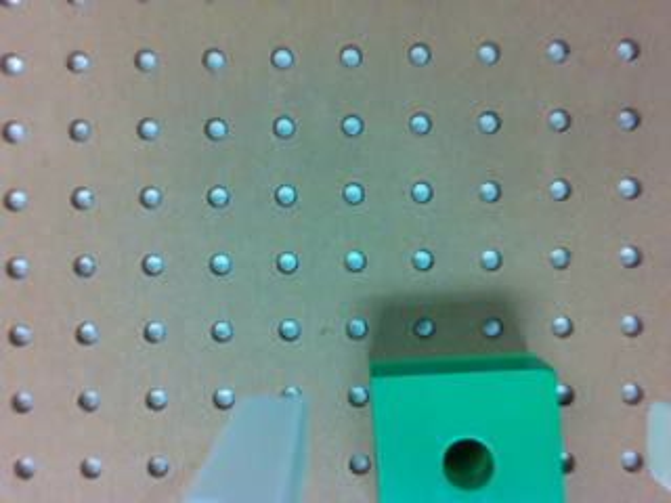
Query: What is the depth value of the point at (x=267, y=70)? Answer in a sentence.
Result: Looking through the camera, the point at (x=267, y=70) is about 0.232 meters away.
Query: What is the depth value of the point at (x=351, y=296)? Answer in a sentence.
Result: Looking through the camera, the point at (x=351, y=296) is about 0.233 meters away.
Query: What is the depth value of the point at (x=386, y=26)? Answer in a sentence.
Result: Looking through the camera, the point at (x=386, y=26) is about 0.231 meters away.
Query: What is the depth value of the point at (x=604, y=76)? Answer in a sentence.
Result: Looking through the camera, the point at (x=604, y=76) is about 0.230 meters away.
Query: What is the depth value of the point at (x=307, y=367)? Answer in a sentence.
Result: Looking through the camera, the point at (x=307, y=367) is about 0.234 meters away.
